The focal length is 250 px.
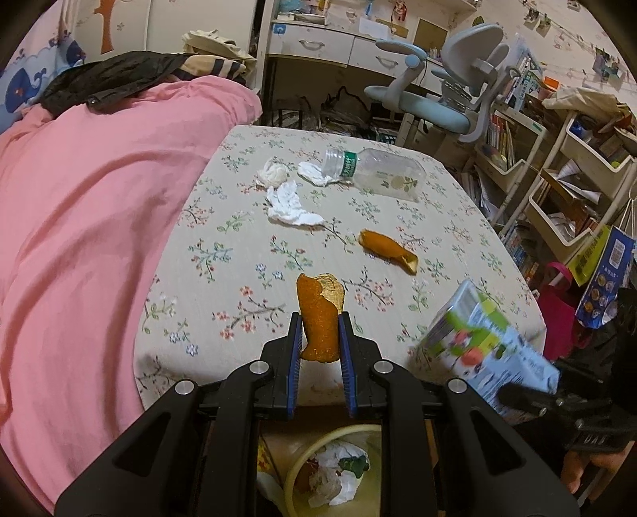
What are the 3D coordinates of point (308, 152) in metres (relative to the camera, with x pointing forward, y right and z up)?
(0.417, -0.015, 0.192)

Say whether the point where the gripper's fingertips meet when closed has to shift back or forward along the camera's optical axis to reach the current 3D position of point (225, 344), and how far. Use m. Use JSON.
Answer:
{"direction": "forward", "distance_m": 0.036}

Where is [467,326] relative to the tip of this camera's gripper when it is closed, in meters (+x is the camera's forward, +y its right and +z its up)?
(0.001, 0.096, -0.009)

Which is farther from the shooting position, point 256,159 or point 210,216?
point 256,159

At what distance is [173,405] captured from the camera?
0.181 feet

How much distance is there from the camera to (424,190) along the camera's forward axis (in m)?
0.411

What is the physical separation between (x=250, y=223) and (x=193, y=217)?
0.068m

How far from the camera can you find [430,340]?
14.5 cm

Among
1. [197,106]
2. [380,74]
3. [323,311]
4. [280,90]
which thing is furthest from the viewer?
[280,90]

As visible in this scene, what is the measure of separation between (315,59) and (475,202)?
1041 millimetres

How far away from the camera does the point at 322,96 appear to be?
4.876 ft

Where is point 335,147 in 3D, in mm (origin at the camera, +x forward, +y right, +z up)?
(460, 38, 224)

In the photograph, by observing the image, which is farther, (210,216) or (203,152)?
(203,152)

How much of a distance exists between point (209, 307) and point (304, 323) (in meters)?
0.110

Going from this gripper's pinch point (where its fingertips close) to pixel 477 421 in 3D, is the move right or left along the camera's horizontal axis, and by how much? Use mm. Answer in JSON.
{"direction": "right", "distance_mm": 47}

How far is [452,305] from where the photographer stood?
137mm

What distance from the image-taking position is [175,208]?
259 millimetres

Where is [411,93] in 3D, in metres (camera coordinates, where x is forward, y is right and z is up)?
(0.658, 0.323, 0.566)

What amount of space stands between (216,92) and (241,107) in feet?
0.344

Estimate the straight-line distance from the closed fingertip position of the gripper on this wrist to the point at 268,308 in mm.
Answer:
78

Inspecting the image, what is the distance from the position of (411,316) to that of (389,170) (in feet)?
0.723

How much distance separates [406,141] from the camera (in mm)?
917

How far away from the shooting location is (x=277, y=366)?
7.9 centimetres

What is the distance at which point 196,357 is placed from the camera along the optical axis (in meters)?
0.155

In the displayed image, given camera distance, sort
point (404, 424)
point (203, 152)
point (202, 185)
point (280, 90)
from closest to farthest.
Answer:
1. point (404, 424)
2. point (202, 185)
3. point (203, 152)
4. point (280, 90)

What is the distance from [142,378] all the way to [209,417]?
0.140 meters

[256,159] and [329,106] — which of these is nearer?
[256,159]
